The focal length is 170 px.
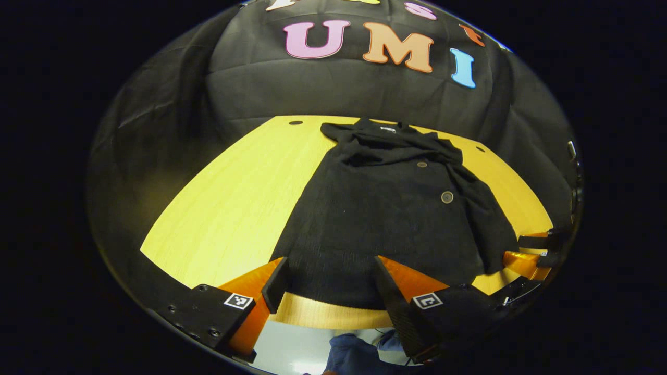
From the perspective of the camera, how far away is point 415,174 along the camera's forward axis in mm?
277

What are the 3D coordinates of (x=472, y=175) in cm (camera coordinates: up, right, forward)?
(3.2, 29.8, 25.9)

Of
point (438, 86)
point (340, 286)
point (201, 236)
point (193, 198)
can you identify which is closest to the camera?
point (340, 286)

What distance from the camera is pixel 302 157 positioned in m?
0.331

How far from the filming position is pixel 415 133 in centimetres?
41.1

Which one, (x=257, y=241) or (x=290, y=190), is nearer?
(x=257, y=241)

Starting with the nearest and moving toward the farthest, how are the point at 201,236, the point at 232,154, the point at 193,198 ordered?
1. the point at 201,236
2. the point at 193,198
3. the point at 232,154

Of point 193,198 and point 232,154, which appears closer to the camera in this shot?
point 193,198

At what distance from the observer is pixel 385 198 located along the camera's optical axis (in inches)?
9.14

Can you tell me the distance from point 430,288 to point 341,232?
12.6cm

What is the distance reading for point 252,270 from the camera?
0.351 feet

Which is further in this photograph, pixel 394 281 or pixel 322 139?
pixel 322 139

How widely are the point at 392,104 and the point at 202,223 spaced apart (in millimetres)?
784

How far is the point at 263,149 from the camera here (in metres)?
0.362

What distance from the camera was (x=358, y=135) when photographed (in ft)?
1.104

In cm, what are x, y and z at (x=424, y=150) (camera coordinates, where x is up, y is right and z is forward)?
(9.6, 20.2, 31.6)

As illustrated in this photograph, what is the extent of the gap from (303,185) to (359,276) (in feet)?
0.575

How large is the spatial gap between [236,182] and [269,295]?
240 mm

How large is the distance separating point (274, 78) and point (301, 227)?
0.739 meters

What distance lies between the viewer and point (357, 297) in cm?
12.6

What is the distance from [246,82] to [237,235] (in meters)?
0.777

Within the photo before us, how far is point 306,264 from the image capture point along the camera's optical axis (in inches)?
6.12

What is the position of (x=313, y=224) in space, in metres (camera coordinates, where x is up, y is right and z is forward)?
(-0.049, -0.023, 0.196)
